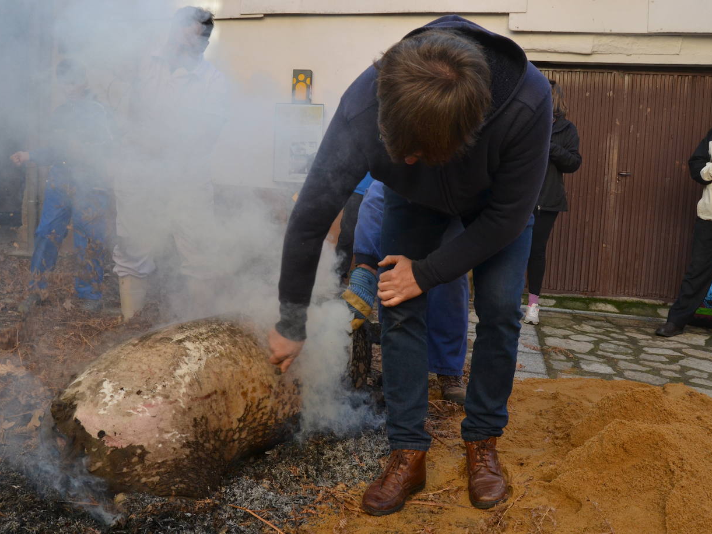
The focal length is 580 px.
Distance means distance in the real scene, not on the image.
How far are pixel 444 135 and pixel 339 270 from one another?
219cm

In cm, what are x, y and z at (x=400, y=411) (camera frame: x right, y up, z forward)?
(17, -55, 220)

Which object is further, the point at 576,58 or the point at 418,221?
the point at 576,58

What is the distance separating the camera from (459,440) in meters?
2.68

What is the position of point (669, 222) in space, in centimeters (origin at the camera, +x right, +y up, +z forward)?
(360, 51, 677)

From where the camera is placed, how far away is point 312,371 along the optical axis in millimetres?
2581

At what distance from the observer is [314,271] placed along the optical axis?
2.16 metres

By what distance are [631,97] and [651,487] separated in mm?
5821

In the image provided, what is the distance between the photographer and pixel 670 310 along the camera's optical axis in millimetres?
5597

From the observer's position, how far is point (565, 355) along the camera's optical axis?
4.51 meters

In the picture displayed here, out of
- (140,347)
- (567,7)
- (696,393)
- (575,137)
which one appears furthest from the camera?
(567,7)

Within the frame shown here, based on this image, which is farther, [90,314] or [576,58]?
[576,58]

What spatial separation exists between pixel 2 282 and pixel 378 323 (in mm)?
3932

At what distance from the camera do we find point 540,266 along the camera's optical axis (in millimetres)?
5536

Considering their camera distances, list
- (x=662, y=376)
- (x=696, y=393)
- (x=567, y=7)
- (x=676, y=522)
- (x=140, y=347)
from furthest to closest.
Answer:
(x=567, y=7) → (x=662, y=376) → (x=696, y=393) → (x=140, y=347) → (x=676, y=522)

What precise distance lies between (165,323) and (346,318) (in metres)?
1.38

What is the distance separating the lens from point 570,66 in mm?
6665

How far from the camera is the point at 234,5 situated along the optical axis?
6933 mm

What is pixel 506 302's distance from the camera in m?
2.13

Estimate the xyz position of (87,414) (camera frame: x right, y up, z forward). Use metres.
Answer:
(-0.88, -0.48, 1.89)

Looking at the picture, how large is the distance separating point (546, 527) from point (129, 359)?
1508 mm

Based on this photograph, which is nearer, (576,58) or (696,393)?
(696,393)

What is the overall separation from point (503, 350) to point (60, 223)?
13.4 feet
